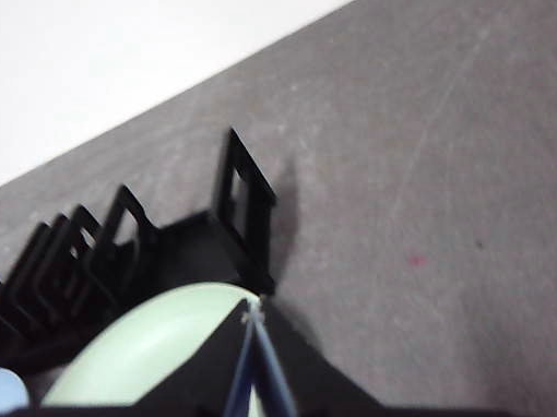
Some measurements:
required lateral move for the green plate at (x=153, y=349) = left
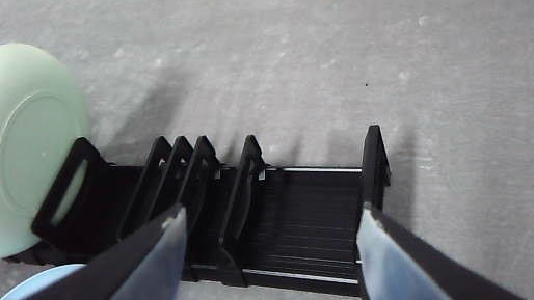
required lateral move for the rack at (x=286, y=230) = right
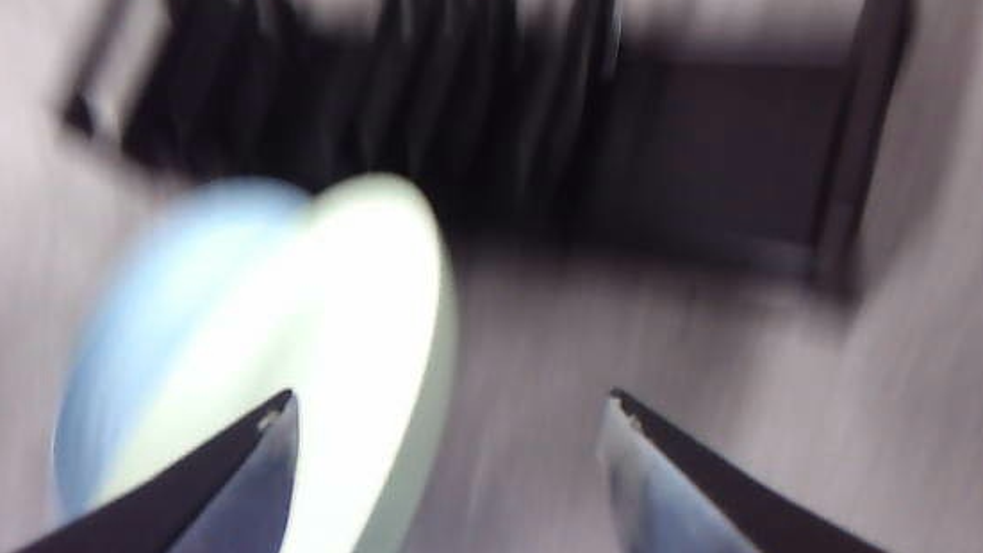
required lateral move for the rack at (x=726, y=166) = right
